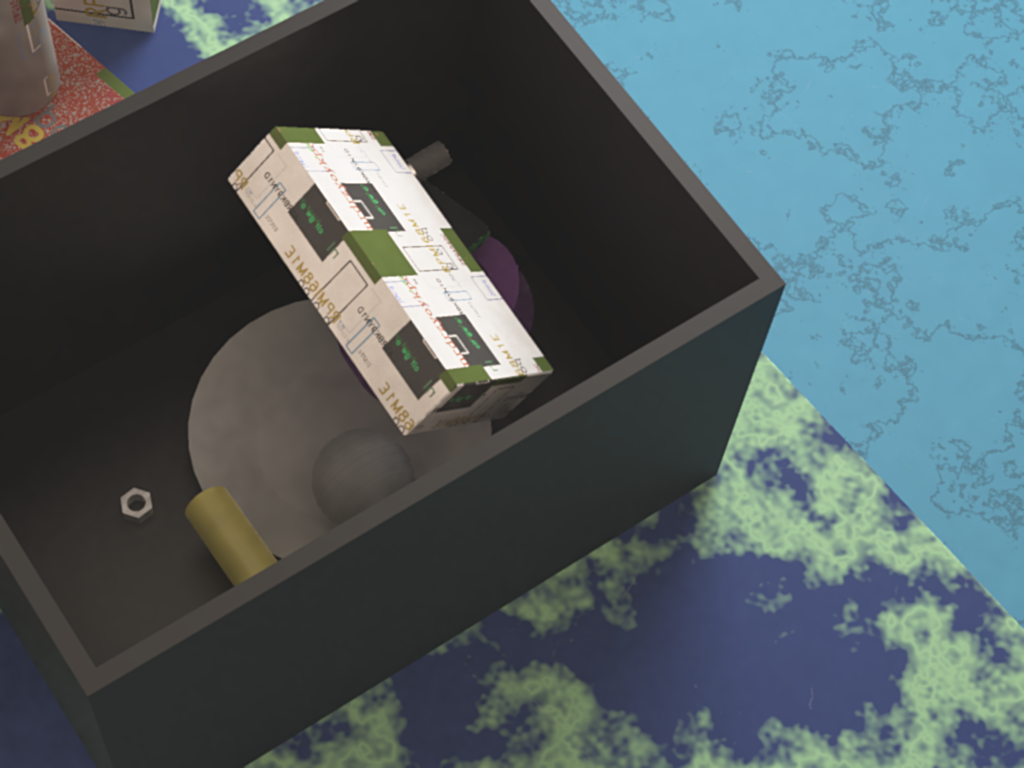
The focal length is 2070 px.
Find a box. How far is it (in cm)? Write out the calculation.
Location: (389, 277)
Edges: (282, 127), (490, 419)
Apparent size = √((490 - 282)² + (419 - 127)²) = 359 px
Real size ≈ 17.8 cm
Distance from the camera = focal length · real size / apparent size = 2070 · 17.8 / 359 = 102.6 cm
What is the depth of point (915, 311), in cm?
205.7
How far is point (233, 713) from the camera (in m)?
1.016
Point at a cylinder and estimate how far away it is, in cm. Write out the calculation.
Location: (228, 534)
Edges: (208, 548), (248, 520)
Apparent size = √((248 - 208)² + (548 - 520)²) = 49 px
Real size ≈ 2.6 cm
Distance from the camera = focal length · real size / apparent size = 2070 · 2.6 / 49 = 109.8 cm
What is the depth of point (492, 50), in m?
1.142
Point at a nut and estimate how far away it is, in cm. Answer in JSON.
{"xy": [135, 497], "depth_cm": 115.7}
